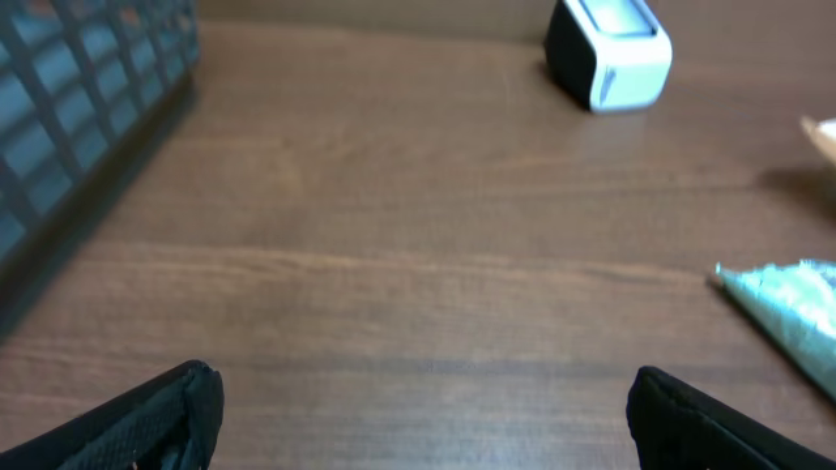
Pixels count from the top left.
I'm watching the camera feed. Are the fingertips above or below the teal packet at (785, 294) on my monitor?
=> Below.
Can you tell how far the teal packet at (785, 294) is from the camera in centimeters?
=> Approx. 23.7cm.
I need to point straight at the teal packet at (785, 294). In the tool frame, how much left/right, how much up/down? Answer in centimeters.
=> 20.7cm right and 6.1cm down.
